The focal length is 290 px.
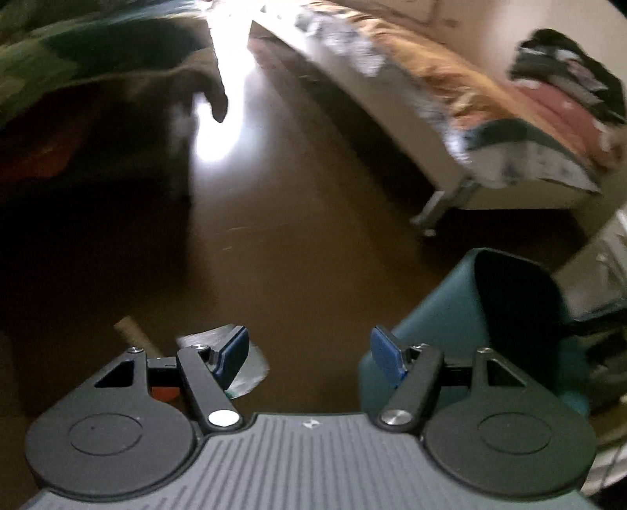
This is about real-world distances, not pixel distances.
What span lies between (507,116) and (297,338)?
0.577 metres

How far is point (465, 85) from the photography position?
47.9 cm

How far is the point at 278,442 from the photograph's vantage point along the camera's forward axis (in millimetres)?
56

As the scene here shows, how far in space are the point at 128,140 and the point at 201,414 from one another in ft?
1.830

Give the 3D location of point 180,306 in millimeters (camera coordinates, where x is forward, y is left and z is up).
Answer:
(465, 223, -66)

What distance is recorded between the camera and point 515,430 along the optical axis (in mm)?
50

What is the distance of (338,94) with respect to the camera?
1.112m

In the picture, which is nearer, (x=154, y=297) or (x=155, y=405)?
(x=155, y=405)

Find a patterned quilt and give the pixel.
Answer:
(490,118)

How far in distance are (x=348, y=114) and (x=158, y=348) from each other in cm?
97.9

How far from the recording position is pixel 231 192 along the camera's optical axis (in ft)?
2.082

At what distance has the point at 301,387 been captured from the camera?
45.4 centimetres

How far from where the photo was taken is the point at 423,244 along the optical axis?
702 mm

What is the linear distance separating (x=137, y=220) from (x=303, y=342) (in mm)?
405

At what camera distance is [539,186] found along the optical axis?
2.064 ft

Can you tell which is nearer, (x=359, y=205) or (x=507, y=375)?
(x=507, y=375)

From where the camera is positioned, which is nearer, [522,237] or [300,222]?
[300,222]

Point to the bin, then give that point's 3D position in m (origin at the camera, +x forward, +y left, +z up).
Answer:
[439, 310], at (0.281, -0.125, -0.044)

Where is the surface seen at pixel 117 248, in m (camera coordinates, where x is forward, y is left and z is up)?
(0.481, 0.373, 0.035)

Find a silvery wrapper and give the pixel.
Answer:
[247, 373]
